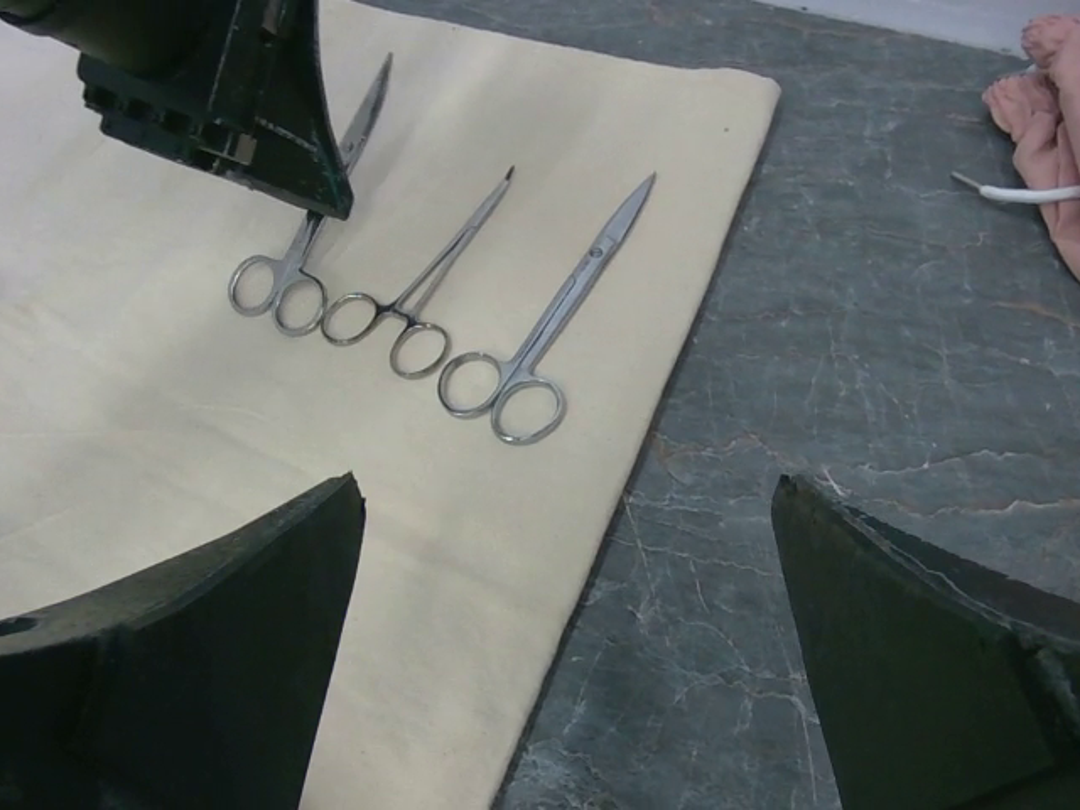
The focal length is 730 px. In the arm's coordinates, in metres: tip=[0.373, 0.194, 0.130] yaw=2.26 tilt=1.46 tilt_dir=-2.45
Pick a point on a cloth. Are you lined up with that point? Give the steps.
Cloth: pixel (102, 417)
Spot straight below the gripper: (584, 644)
Gap right in the image ~ -0.202 m
Gap up in the image ~ 0.094 m
Image right, in the arm's axes = (cos(yaw), sin(yaw)) = (cos(2.26), sin(2.26)) = (-0.636, 0.772)
Image up, in the arm's axes = (-sin(yaw), cos(yaw)) = (-0.772, -0.636)
Move = gap right * image right + gap up * image up = -0.202 * (-0.636, 0.772) + 0.094 * (-0.772, -0.636) = (0.056, -0.216) m
Goal = tip + move = (0.373, 0.194) + (0.056, -0.216) = (0.429, -0.022) m
Length of the move = sqrt(0.056**2 + (-0.216)**2) = 0.223 m
Lined up (within 0.02 m)? 0.223 >= 0.02, so no
